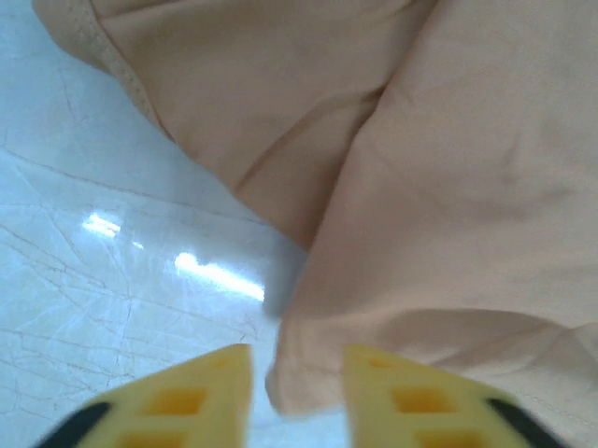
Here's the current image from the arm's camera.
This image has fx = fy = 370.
(1) Tell me the horizontal and vertical moves to align the end effector with the tan cloth at (448, 187).
Solution: Right by 5.0 centimetres, then up by 3.1 centimetres.
(2) Please estimate how far the tan cloth at (448, 187) lies ahead of the gripper tips along its pointing axis.
Solution: 4.5 centimetres.
